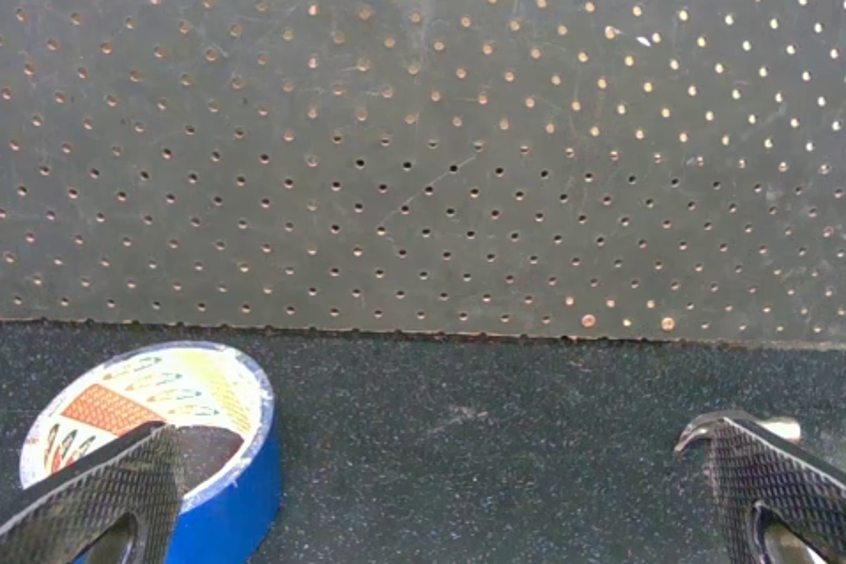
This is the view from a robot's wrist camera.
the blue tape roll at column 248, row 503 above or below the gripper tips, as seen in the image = below
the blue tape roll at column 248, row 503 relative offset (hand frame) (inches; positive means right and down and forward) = [-3.0, 4.5, 2.9]
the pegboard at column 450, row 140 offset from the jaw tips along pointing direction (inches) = 9.1
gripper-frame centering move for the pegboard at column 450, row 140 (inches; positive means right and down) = [-0.1, 0.9]
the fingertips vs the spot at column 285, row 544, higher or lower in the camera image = higher
